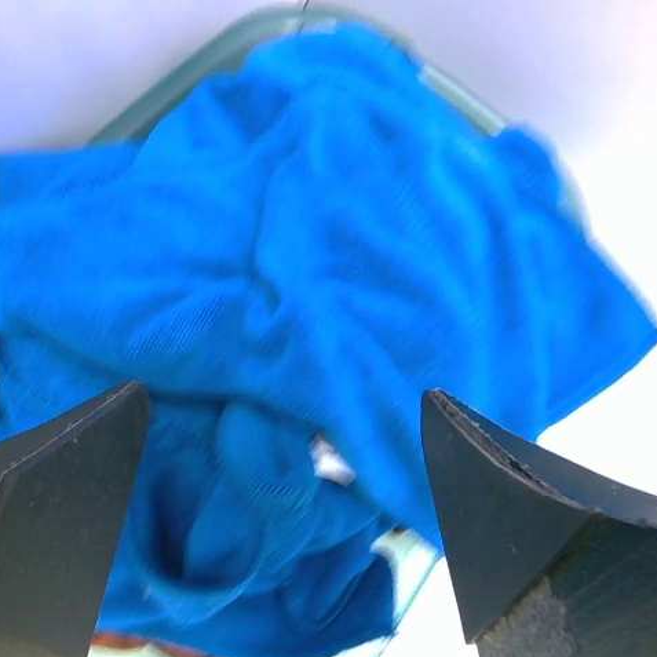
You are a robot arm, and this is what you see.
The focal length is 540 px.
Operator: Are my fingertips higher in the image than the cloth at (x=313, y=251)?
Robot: No.
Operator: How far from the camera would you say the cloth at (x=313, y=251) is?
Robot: 7.9 inches.
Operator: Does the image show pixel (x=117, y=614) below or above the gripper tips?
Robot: Below.
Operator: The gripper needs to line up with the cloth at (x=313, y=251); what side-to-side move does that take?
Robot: 0.3 inches to the right.
